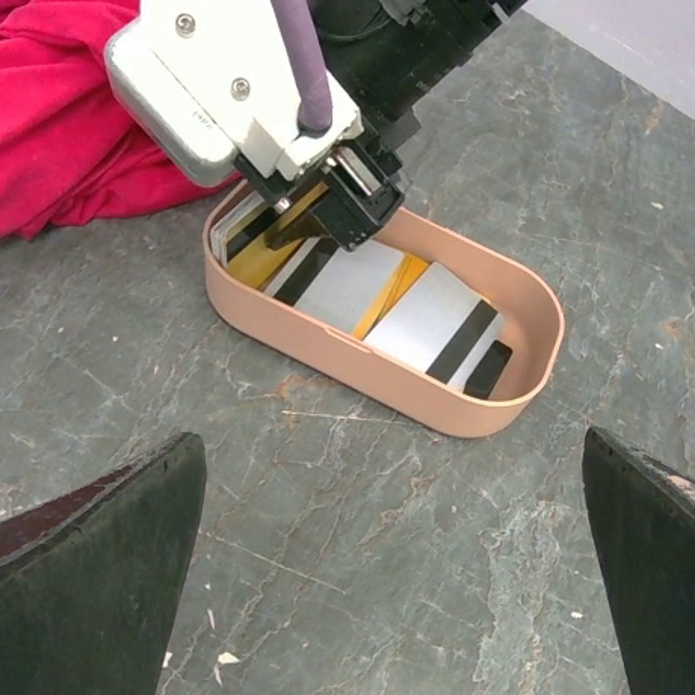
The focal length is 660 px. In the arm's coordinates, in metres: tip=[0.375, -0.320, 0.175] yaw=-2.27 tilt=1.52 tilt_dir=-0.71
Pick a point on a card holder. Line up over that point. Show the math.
Card holder: pixel (467, 416)
Spot straight below the gripper: (320, 632)
Error right in the image ≈ 0.062 m
Error up in the image ≈ 0.093 m
Image right, in the arm's axes = (cos(yaw), sin(yaw)) = (cos(-2.27), sin(-2.27)) = (-0.644, -0.765)
Image up, in the arm's axes = (-sin(yaw), cos(yaw)) = (0.765, -0.644)
Move = error right × image right + error up × image up = 0.062 × (-0.644, -0.765) + 0.093 × (0.765, -0.644) = (0.031, -0.107) m
Target = tip + move = (0.375, -0.320) + (0.031, -0.107) = (0.406, -0.427) m
Length of the move = √(0.031² + (-0.107)²) = 0.111 m
Lined up already (within 0.02 m)? 0.111 ≥ 0.02, so no
